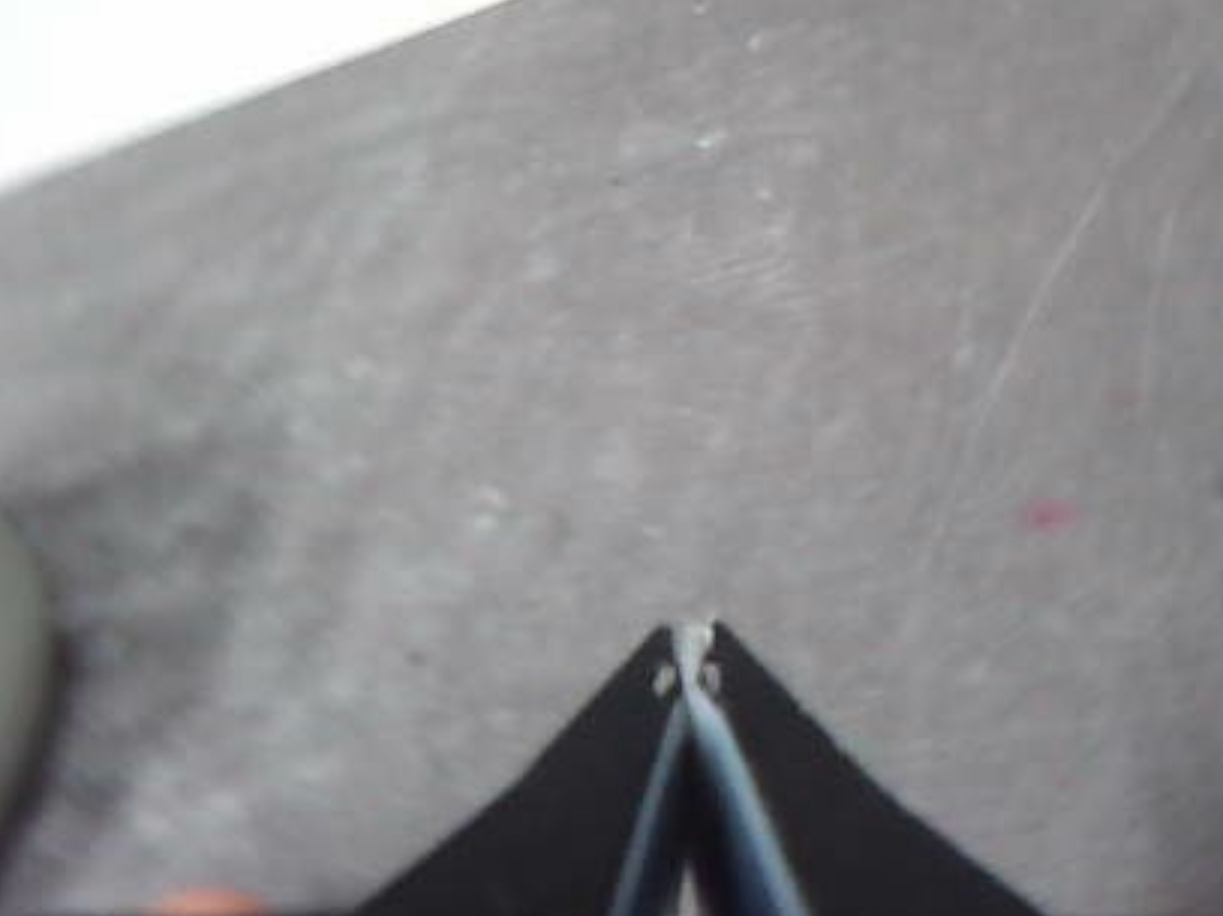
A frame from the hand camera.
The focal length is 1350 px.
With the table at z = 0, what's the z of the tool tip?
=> I'd estimate 11.6 centimetres.
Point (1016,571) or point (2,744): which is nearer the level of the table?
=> It's point (1016,571).
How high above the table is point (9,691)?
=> It's 3.1 centimetres up.
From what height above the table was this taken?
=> The camera is at 20.8 centimetres.
